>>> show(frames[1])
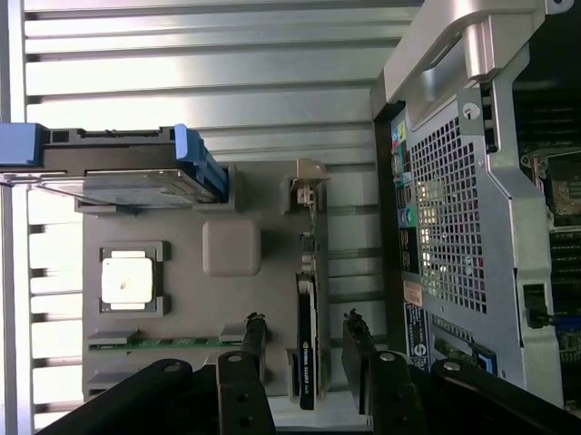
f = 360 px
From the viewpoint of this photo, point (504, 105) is 18 cm away.
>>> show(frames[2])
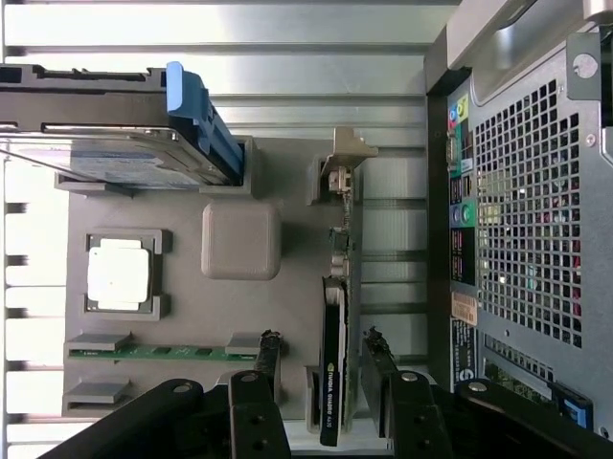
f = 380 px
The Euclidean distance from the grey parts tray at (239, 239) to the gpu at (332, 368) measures 10 cm.
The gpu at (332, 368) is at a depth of 21 cm.
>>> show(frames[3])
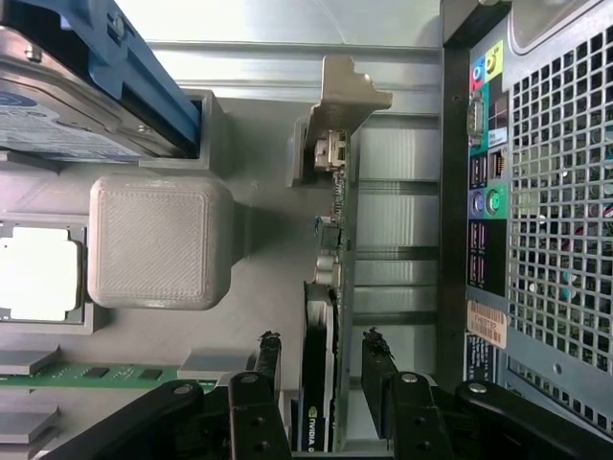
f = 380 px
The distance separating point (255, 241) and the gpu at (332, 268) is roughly 8 cm.
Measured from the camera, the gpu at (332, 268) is 15 cm away.
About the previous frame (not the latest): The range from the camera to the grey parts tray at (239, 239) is 14 cm.
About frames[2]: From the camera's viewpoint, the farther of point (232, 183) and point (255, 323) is point (255, 323).
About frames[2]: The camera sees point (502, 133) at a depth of 20 cm.
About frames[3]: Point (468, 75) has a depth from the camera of 21 cm.
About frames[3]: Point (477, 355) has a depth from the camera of 21 cm.
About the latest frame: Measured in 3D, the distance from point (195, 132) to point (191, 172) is 2 cm.
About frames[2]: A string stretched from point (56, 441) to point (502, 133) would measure 37 cm.
